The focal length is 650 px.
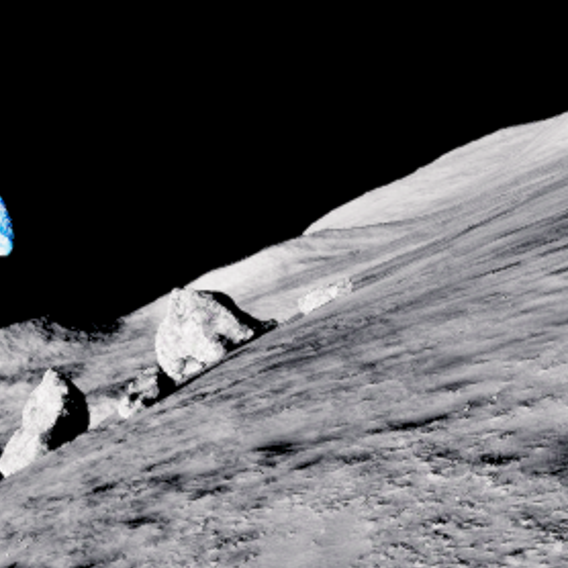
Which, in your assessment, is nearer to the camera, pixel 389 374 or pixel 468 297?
pixel 389 374

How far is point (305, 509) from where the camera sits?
5.70 meters

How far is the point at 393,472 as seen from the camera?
5732 mm

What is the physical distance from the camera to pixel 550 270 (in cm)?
1190

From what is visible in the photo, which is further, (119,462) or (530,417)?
(119,462)

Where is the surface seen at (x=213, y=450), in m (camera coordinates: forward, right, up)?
(9.57, -1.08, -2.57)

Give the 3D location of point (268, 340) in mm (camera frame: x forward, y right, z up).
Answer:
(28721, -726, -2690)

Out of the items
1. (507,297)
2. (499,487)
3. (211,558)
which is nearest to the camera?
(499,487)

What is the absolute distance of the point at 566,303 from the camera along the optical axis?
30.3 ft

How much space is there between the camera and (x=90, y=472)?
13342 mm

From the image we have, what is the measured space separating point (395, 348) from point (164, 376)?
15.8 meters

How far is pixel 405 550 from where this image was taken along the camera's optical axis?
14.1 ft

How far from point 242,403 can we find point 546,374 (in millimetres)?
7272

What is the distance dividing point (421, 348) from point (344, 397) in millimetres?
1798

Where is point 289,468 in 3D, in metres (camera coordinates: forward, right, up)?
(7.06, 0.05, -2.10)

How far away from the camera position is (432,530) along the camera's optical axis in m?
4.45

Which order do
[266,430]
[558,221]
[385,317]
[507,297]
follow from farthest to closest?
1. [558,221]
2. [385,317]
3. [507,297]
4. [266,430]

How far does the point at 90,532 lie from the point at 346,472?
13.2 feet

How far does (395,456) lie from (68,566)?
4.02 m

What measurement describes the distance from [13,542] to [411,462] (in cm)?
743

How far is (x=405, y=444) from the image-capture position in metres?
6.31

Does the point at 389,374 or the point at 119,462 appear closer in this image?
the point at 389,374

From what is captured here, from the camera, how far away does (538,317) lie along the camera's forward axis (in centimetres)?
916
